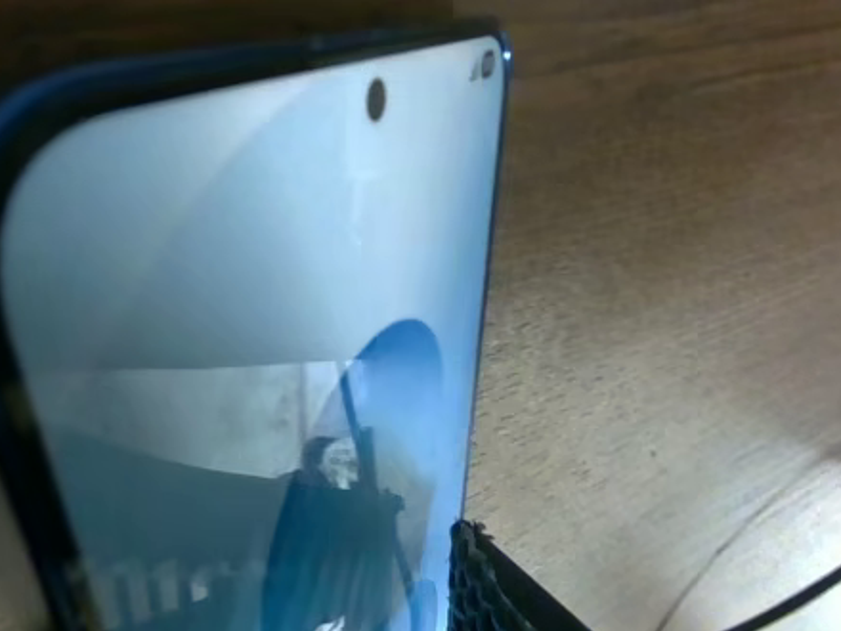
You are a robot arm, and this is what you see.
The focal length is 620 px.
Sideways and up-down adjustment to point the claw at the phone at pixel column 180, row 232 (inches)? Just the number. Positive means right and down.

-0.6, -2.2

